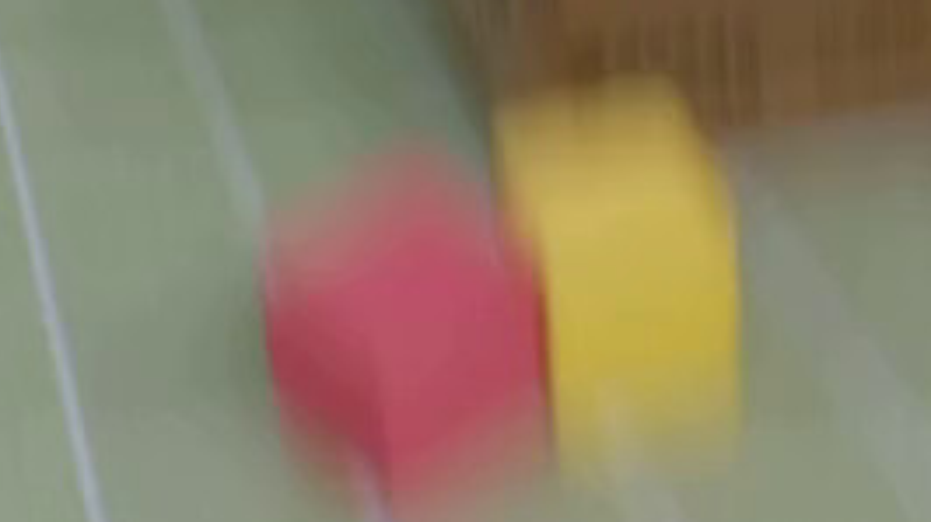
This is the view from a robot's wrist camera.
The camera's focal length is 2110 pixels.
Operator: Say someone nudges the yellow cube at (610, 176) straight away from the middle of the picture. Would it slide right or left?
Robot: Right
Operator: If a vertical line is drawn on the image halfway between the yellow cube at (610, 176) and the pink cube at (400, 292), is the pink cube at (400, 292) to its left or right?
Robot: Left
